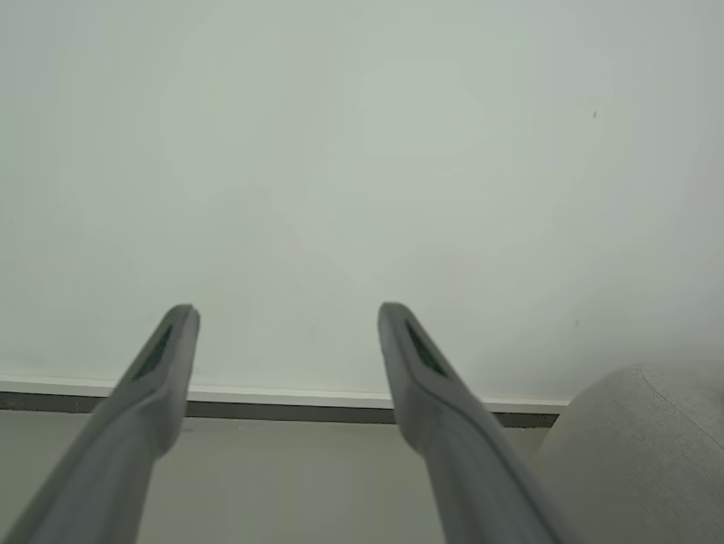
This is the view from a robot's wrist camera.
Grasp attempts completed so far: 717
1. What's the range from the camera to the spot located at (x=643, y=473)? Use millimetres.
557
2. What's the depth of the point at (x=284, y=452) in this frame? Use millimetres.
749
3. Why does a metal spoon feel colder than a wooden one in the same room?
Metal conducts heat away from your hand faster than wood does.
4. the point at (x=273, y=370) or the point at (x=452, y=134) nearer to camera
point at (x=452, y=134)
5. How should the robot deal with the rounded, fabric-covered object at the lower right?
Push it gently or steer around it, as it looks too bulky to grip between the fingers.
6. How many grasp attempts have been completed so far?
717 grasp attempts have been completed so far.
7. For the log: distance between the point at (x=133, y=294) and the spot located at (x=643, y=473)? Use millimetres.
690
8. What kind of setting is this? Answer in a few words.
Indoors, facing a plain wall
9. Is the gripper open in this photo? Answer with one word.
Yes
